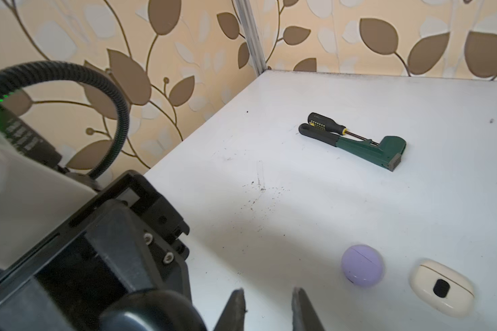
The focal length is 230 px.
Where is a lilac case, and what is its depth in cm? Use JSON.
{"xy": [362, 265], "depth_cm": 30.2}
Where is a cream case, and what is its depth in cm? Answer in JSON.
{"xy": [441, 287], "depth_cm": 24.7}
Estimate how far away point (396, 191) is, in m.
0.36
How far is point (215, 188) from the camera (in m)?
0.49
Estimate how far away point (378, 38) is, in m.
0.57
